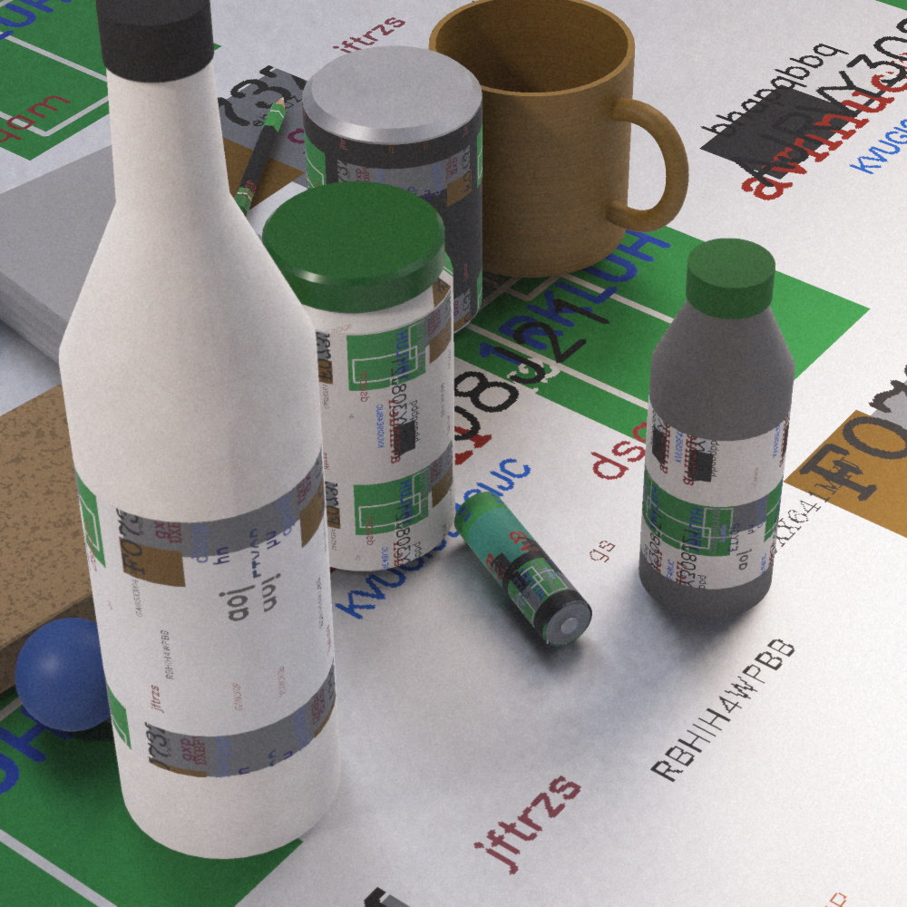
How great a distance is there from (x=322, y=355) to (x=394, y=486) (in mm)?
66

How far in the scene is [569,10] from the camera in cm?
103.4

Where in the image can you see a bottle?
(199, 471)

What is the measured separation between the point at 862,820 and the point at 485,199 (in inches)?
13.75

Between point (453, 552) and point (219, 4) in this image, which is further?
point (219, 4)

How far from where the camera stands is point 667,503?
2.726ft

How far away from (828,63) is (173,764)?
592 millimetres

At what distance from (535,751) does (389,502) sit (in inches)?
4.35

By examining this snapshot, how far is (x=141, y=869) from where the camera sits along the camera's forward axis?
30.15 inches

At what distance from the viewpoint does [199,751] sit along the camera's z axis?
73.6 centimetres

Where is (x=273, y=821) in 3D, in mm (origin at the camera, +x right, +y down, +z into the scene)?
(-60, 122, 763)

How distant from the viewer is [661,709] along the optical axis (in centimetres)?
82.1

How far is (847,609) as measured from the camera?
0.860 metres

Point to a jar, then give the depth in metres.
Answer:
(376, 363), 0.808 metres

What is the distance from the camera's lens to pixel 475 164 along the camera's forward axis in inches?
37.36

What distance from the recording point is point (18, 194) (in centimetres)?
102.9

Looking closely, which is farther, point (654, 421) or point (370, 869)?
point (654, 421)

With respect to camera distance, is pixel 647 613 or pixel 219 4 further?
pixel 219 4

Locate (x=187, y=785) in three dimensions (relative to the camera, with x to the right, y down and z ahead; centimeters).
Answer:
(-8.7, 10.8, 74.8)
